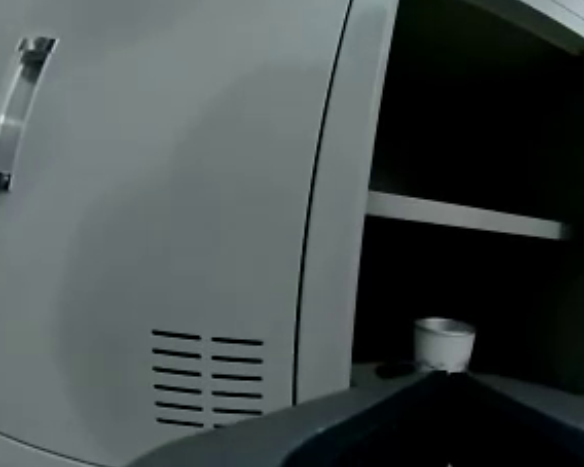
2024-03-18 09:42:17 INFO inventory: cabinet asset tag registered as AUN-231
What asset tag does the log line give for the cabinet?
The log line gives the asset tag as AUN-231.
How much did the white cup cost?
Can't tell from the photo.
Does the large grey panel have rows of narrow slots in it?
Yes, it does.
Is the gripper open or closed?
The dark shape at the bottom is too unclear to tell whether the gripper is open or closed.
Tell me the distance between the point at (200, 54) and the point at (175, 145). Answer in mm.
About 60 millimeters.
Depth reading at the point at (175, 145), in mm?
193 millimeters from the camera.
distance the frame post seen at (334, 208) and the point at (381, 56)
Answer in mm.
approx 118 millimeters
